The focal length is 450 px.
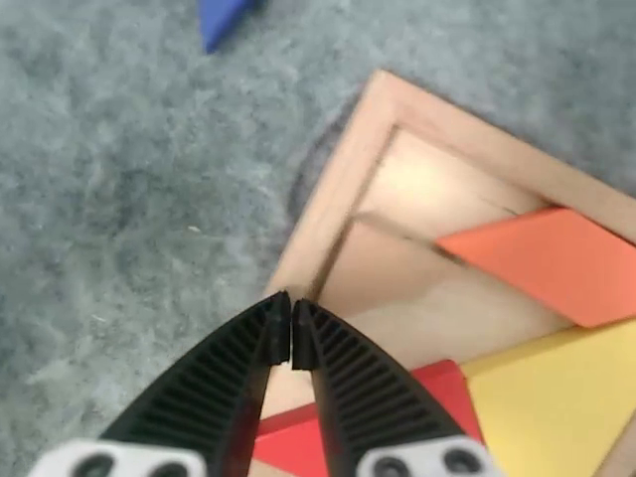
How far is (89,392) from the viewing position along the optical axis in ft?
0.43

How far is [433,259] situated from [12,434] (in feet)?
0.44

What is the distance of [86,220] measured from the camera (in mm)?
121

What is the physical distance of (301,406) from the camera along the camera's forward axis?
0.462 feet

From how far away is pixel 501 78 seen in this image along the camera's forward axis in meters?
0.12

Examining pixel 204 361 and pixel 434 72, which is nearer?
pixel 204 361

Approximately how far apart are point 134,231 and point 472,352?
0.11m

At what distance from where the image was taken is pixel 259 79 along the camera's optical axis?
117mm

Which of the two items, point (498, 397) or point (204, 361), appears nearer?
point (204, 361)

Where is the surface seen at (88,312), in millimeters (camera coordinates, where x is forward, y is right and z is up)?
(126, -67, -21)

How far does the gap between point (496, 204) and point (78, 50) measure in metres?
0.12

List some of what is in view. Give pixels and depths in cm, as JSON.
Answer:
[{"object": "wooden tray", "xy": [328, 214], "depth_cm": 12.4}]

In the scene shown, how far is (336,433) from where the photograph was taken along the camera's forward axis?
0.08 metres

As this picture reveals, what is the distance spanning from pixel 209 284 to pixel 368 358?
5.2cm

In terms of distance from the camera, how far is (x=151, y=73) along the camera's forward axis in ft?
0.38

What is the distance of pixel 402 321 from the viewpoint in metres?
0.14

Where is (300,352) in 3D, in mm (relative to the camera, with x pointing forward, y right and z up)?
(116, -7, -29)
